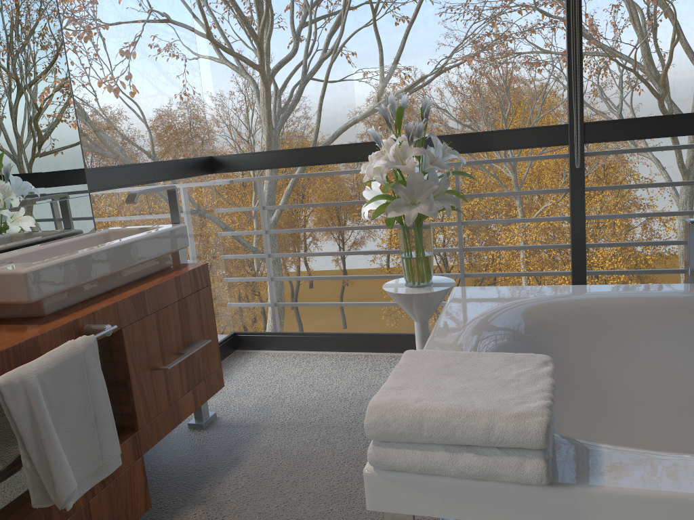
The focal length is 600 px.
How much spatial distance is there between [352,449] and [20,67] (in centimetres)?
172

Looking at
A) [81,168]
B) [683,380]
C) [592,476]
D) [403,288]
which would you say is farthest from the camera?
[403,288]

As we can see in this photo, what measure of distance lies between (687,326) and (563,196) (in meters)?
33.4

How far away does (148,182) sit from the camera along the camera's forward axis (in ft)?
8.75

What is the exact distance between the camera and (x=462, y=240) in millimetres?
6401

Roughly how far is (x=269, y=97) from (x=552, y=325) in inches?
550

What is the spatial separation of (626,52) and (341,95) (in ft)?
7.24

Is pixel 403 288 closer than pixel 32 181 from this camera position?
No

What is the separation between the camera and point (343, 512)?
181 centimetres

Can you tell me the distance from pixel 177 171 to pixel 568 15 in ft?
6.18

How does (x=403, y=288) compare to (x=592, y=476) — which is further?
(x=403, y=288)

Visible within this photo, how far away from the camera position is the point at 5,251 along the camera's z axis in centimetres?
191

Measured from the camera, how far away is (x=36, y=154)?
2.02 metres

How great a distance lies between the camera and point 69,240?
2.02 meters

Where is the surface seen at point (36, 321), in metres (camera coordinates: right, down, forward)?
(-0.81, 0.18, 1.57)

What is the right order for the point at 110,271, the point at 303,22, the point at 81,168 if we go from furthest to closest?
the point at 303,22
the point at 81,168
the point at 110,271

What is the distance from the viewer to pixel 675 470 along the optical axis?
1.01 metres

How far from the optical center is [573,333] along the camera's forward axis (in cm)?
200

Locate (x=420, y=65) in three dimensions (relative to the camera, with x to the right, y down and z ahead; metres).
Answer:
(0.58, -1.49, 4.75)

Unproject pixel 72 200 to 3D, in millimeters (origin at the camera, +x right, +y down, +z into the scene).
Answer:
(-1002, -197, 2192)

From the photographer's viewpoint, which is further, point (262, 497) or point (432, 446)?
point (262, 497)

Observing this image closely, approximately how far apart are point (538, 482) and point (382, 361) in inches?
80.0

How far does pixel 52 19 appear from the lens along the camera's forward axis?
213 centimetres
